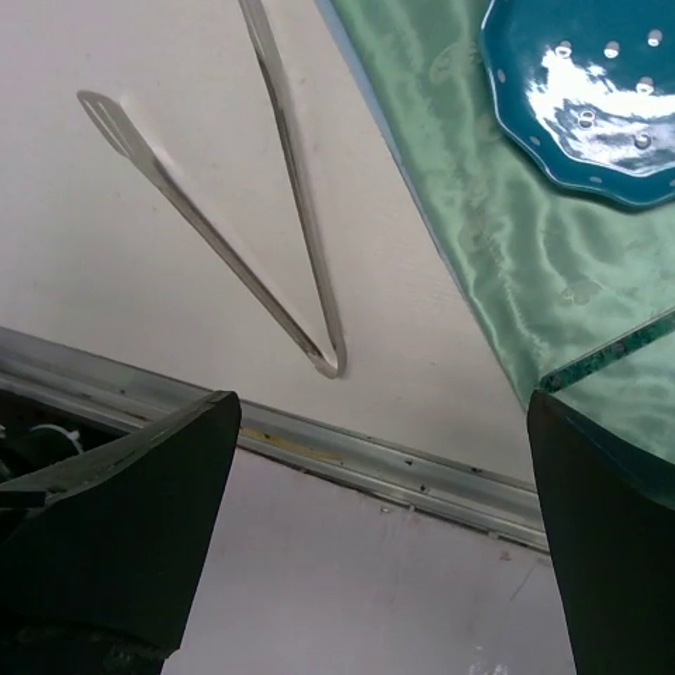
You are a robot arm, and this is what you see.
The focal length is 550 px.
Q: how far are the fingertips from the blue dotted plate at (x=644, y=104) (cm)?

The gap from the gripper tips to the blue dotted plate at (x=644, y=104) is around 27.9cm.

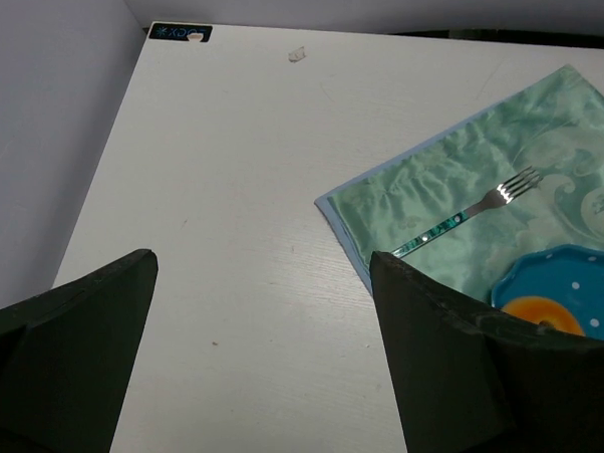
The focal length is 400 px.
Q: how far are the fingertips from the blue dotted plate at (x=565, y=274) (cm)?

The gap from the gripper tips to the blue dotted plate at (x=565, y=274) is around 45.0cm.

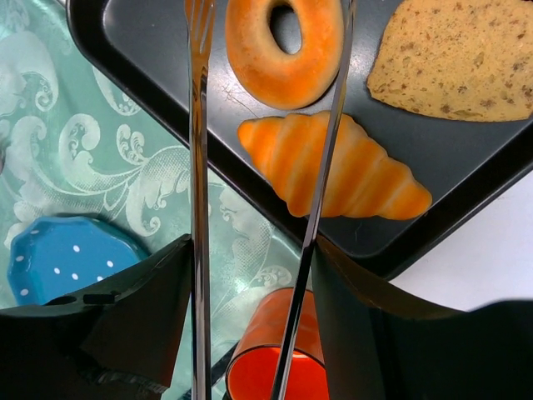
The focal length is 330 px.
Q: how far are the fingertips from the ridged croissant at (x=369, y=183) (cm)?

The gap from the gripper tips to the ridged croissant at (x=369, y=183) is around 11.3cm.

